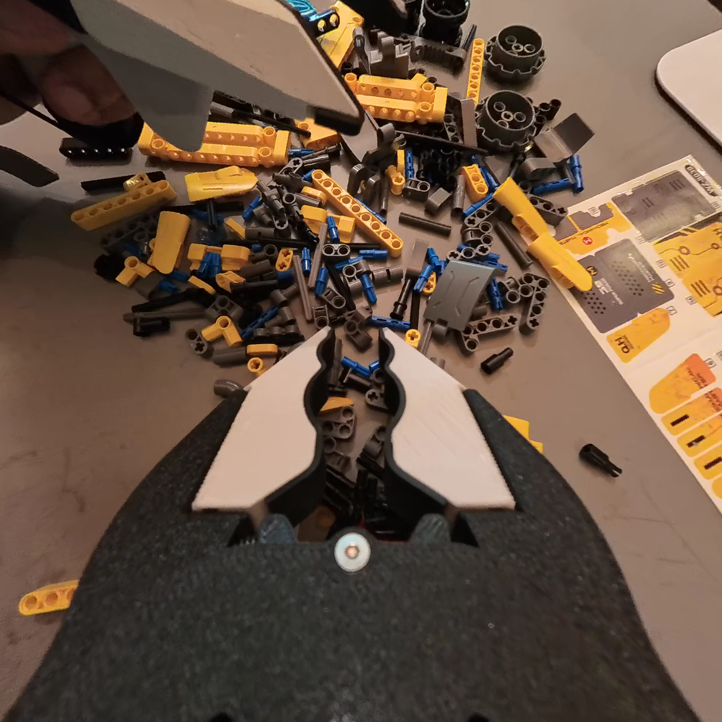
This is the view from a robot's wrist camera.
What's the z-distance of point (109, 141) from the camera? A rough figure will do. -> Approximately 15 cm.
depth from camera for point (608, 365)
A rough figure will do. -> It's about 16 cm away.
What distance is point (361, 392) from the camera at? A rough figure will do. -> That's 15 cm.
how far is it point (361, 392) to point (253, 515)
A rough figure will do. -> Just about 9 cm.
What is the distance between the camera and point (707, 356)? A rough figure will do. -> Somewhere near 16 cm.
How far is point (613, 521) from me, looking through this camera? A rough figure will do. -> About 14 cm from the camera.
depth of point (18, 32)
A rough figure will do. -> 8 cm, roughly.
